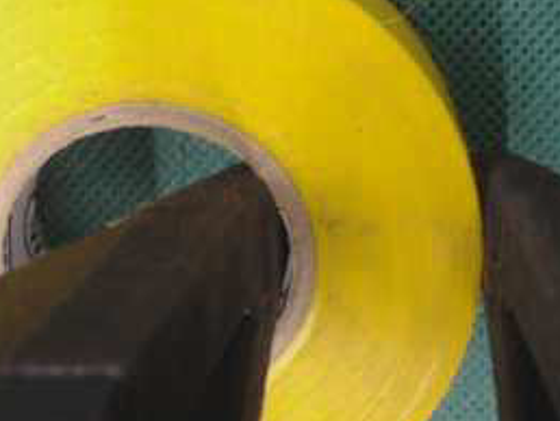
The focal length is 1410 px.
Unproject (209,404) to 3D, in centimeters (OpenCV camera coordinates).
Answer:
(-0.6, 1.8, 13.0)

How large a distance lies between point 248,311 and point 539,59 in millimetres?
49

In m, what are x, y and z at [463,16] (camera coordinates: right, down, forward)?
(0.022, -0.023, 0.165)

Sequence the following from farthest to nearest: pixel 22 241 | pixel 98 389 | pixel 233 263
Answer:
1. pixel 22 241
2. pixel 233 263
3. pixel 98 389

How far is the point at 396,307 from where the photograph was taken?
5.86 inches

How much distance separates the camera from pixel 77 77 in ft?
0.456

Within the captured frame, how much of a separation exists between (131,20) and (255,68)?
0.013 m

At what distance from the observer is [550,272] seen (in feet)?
0.369

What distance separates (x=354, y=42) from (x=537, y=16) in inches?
1.42

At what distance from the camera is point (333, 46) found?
13.8cm

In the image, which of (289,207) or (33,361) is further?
(289,207)

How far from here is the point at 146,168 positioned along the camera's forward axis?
6.65 inches

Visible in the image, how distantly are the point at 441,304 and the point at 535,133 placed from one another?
3.1 cm

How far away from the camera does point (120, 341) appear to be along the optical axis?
100mm

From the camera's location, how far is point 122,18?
0.137 metres

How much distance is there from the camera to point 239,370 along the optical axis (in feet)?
0.440

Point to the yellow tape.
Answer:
(146, 185)

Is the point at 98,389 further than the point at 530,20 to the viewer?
No
